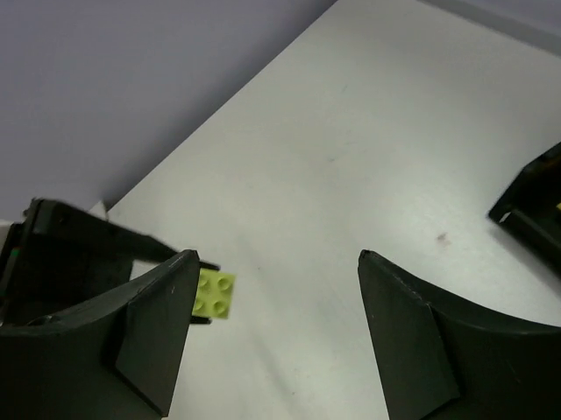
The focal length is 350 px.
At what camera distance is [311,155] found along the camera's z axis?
0.53 m

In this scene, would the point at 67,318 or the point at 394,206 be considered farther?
the point at 394,206

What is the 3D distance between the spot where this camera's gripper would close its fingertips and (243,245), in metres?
0.38

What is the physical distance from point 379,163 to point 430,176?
0.07 m

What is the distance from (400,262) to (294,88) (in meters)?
0.37

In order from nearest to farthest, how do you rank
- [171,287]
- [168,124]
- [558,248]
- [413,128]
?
[171,287] → [558,248] → [413,128] → [168,124]

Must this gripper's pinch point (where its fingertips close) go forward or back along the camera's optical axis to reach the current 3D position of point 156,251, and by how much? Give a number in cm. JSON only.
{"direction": "forward", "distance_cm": 10.6}

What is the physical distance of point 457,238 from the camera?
0.39 m

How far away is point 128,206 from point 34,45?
0.31 m

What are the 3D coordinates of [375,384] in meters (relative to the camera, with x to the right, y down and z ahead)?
(0.104, 0.186, 0.362)

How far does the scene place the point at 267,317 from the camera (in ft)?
1.48

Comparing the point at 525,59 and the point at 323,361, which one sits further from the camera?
the point at 525,59

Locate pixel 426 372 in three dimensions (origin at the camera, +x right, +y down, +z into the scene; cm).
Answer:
(3.5, 3.8, 7.9)

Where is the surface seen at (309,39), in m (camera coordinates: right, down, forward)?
(0.062, -0.324, 0.658)

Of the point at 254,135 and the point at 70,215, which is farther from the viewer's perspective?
the point at 254,135

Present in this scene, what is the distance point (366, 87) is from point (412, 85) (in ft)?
0.23

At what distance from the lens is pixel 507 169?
0.39 metres

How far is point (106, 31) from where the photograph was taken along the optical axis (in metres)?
0.56

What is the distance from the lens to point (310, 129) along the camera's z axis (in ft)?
1.82

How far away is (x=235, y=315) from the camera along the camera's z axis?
1.560ft

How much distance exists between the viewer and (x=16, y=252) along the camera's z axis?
201mm

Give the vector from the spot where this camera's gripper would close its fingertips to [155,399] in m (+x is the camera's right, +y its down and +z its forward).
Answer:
(-0.035, 0.035, -0.050)

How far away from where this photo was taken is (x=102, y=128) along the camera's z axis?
25.86 inches

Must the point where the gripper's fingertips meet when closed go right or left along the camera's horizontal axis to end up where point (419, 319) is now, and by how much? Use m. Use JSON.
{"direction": "right", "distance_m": 0.034}

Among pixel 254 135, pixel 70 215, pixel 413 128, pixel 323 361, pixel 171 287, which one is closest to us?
pixel 171 287

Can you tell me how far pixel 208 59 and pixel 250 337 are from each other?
1.701 ft

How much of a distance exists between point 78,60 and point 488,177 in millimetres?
636
